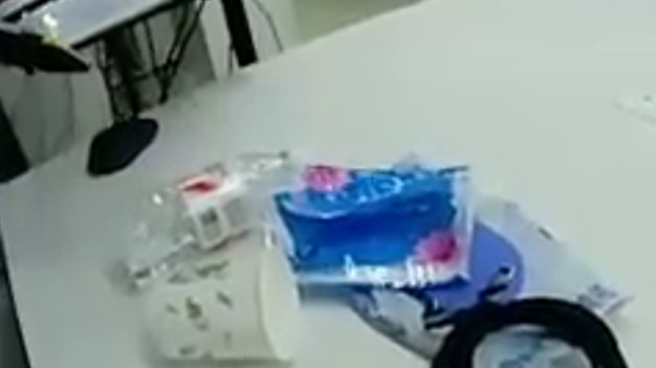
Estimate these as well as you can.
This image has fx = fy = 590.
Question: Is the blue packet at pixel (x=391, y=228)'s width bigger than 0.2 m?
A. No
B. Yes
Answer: A

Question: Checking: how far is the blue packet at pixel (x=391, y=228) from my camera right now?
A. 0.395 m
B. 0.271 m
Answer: A

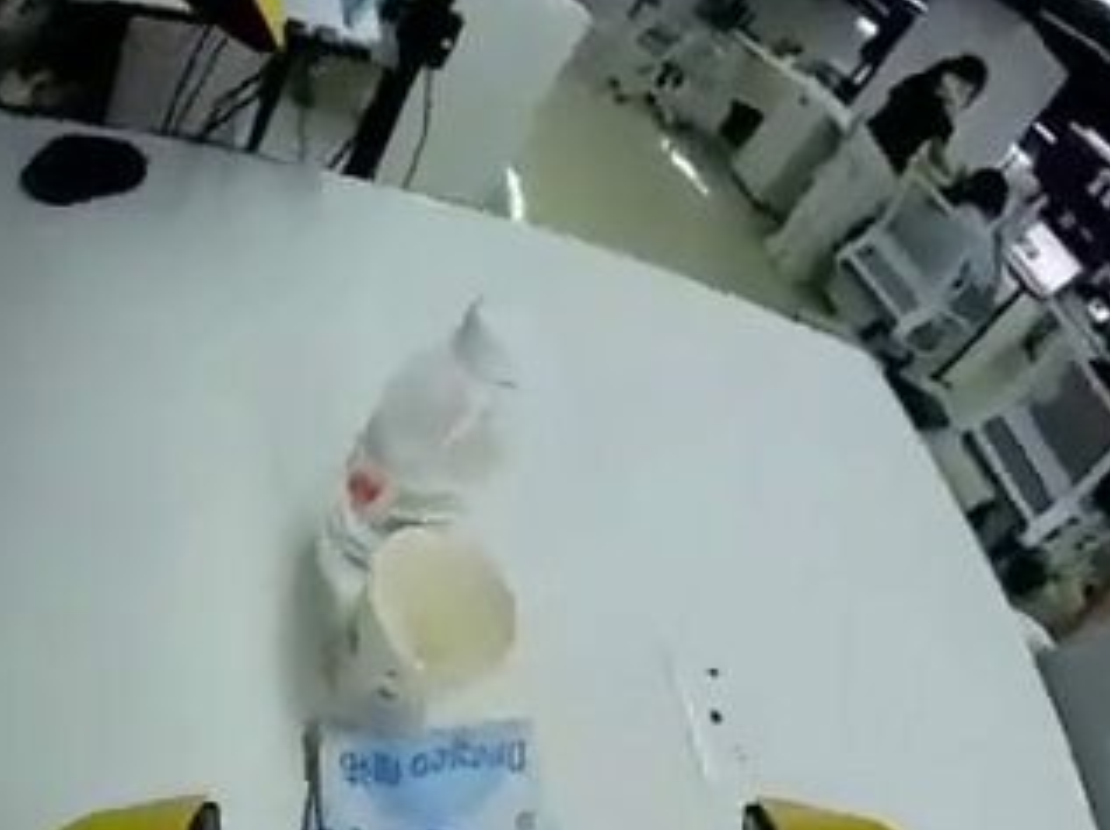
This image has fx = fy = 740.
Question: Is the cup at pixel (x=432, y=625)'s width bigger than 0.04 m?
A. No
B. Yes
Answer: B

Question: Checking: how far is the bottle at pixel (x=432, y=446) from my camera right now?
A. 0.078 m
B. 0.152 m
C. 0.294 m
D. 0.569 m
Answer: C

